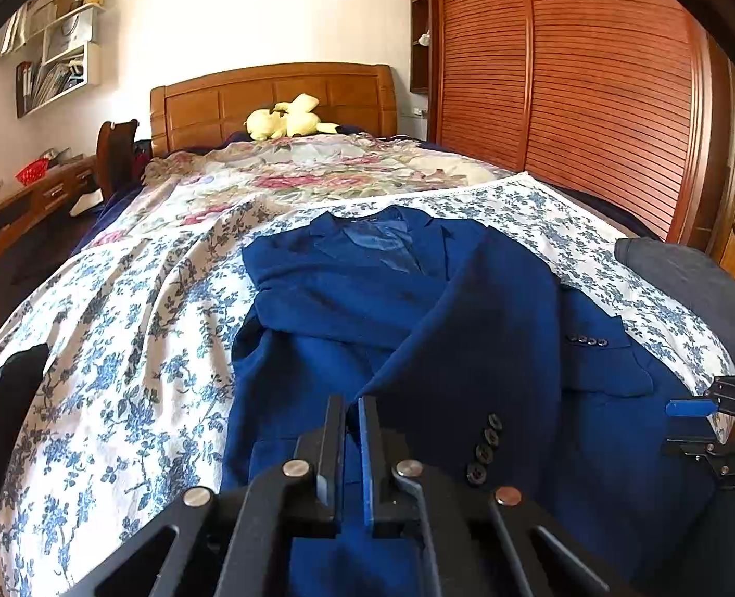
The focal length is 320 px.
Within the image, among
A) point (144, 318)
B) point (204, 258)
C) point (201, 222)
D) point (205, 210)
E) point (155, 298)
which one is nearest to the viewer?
point (144, 318)

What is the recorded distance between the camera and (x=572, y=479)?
0.167 metres

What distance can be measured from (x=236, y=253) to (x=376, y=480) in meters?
0.511

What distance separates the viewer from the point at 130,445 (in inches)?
7.91

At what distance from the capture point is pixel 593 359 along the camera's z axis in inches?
11.09

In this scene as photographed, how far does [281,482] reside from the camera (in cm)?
6.4

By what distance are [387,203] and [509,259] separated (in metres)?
0.357

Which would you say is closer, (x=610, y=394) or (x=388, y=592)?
(x=388, y=592)

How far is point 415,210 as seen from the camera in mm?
593

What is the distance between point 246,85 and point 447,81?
3.623 ft

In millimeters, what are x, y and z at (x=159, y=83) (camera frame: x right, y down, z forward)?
(-1175, -1295, 1242)

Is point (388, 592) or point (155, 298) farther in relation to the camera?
point (155, 298)

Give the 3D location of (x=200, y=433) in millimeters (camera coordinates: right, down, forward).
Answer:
(-135, 108, 218)

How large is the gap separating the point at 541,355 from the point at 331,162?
116.1 centimetres

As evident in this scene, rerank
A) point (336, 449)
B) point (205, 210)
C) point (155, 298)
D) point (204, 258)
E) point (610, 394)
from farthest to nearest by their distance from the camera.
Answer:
1. point (205, 210)
2. point (204, 258)
3. point (155, 298)
4. point (610, 394)
5. point (336, 449)

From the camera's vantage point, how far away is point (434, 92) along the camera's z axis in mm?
1477

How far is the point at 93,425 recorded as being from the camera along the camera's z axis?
0.683 feet

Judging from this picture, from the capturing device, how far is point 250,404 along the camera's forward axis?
228 millimetres

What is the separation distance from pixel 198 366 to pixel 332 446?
0.256m

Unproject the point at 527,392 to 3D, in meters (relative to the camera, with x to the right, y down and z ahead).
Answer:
(0.124, 0.070, 0.216)

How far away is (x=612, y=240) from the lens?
1.860 feet

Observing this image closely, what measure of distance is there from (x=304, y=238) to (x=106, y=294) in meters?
0.354
